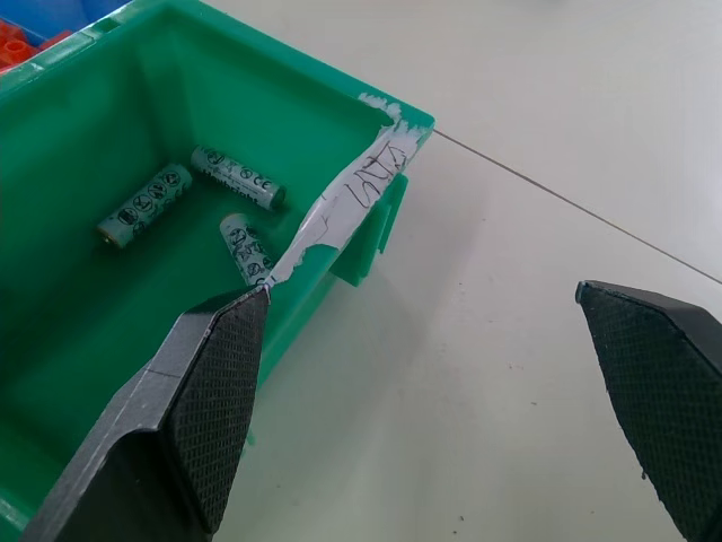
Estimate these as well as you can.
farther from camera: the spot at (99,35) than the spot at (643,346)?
yep

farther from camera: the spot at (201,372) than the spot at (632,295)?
nope

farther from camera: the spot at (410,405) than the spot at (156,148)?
nope

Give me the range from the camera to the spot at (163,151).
22.5 centimetres

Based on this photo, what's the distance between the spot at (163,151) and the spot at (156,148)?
0.5 centimetres

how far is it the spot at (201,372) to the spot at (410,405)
13.6 centimetres

